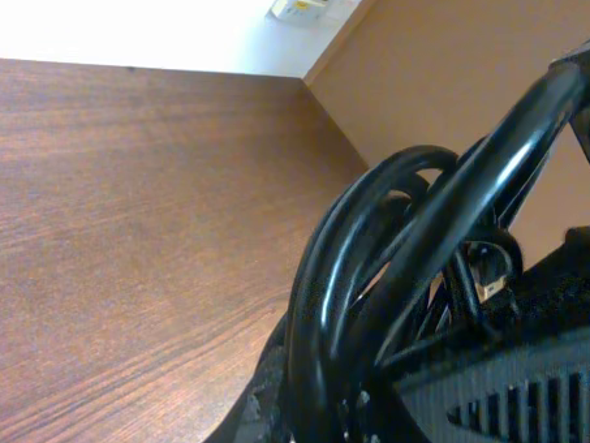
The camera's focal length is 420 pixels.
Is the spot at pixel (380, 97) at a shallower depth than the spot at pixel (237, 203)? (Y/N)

N

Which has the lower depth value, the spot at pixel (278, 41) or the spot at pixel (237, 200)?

spot at pixel (237, 200)

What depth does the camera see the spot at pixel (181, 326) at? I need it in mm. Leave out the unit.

452

